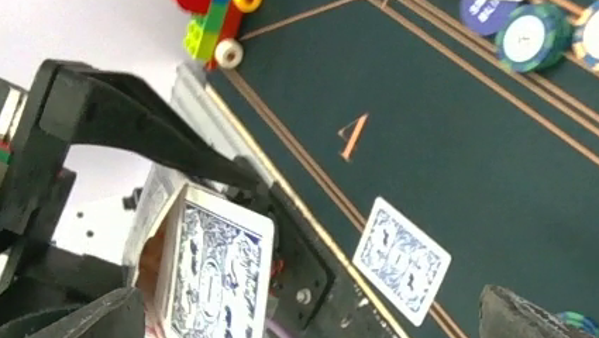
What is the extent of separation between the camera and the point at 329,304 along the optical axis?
535 mm

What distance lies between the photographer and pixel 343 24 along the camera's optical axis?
536mm

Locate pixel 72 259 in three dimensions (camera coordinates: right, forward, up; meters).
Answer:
(-0.101, 0.273, -0.041)

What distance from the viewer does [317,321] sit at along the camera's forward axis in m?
0.546

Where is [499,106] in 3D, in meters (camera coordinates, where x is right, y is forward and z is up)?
(0.130, 0.399, 0.040)

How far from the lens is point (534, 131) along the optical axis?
377mm

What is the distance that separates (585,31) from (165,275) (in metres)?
0.257

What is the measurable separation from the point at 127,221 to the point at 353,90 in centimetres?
21.5

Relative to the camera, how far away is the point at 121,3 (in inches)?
28.14

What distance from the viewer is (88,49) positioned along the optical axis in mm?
728

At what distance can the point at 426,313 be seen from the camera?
1.453ft

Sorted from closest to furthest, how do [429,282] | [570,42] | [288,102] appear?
[570,42]
[429,282]
[288,102]

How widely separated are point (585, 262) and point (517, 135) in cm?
9.0

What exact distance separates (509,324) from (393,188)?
35.6 centimetres

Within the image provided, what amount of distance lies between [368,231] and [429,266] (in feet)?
0.229

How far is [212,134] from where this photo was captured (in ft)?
2.377

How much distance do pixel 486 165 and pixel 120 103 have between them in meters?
0.263

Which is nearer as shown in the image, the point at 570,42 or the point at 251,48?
the point at 570,42

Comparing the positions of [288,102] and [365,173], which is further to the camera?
[288,102]

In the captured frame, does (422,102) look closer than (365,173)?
Yes

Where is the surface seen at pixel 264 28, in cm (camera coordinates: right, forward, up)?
(-3.5, 64.0, 14.1)

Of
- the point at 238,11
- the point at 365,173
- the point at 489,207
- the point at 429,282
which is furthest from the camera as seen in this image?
the point at 238,11

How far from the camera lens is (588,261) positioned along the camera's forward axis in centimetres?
34.4
